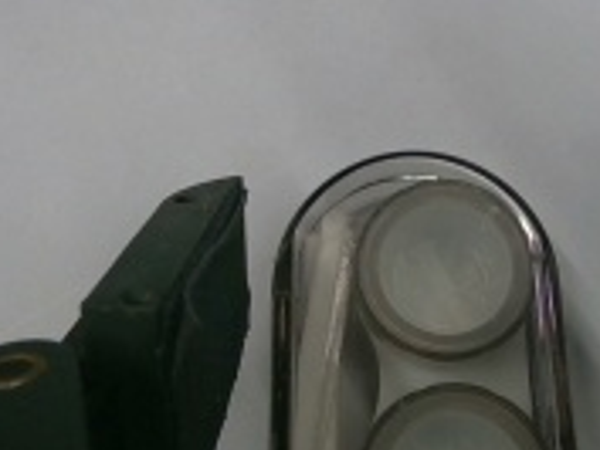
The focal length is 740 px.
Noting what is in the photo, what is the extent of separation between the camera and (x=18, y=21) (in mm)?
146

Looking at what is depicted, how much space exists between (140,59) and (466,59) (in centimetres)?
6.1

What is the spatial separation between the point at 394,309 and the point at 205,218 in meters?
0.03

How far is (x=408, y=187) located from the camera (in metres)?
0.10

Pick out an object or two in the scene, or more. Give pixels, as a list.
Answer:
- small clear oval case (425, 373)

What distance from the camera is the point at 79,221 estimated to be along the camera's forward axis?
0.13 meters

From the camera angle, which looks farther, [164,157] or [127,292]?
[164,157]

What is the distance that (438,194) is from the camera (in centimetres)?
9.5

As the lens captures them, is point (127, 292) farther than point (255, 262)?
No

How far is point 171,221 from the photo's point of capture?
0.292 ft

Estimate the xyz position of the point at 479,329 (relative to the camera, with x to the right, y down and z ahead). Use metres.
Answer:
(0.022, 0.013, 0.090)

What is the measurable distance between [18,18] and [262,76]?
1.96 inches

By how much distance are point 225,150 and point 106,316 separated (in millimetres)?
68

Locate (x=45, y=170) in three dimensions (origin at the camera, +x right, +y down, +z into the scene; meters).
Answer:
(-0.045, -0.010, 0.136)

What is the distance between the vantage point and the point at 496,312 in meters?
0.09

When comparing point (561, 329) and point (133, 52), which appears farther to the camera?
point (133, 52)

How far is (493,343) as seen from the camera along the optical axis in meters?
0.09

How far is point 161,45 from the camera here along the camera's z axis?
0.14 metres
